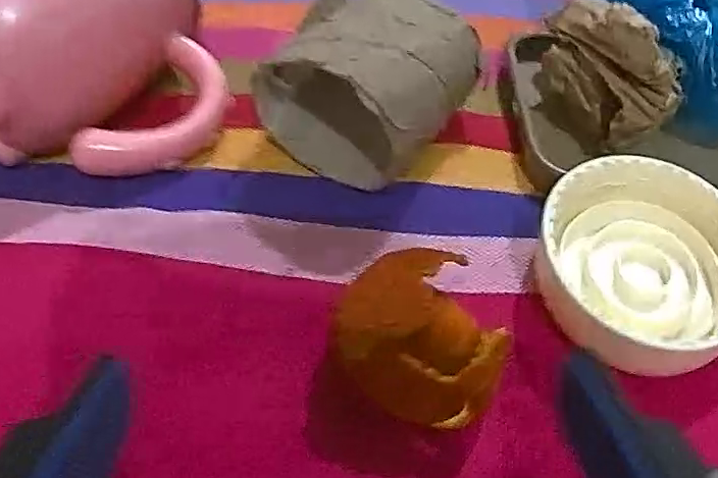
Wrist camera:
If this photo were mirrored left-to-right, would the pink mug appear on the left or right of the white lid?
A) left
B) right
B) right
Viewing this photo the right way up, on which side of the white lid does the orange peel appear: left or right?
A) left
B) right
A) left
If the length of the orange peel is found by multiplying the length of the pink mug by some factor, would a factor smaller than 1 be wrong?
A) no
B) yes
A) no
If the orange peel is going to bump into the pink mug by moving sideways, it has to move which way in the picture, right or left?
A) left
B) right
A) left
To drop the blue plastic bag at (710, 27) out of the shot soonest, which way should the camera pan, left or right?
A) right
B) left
B) left
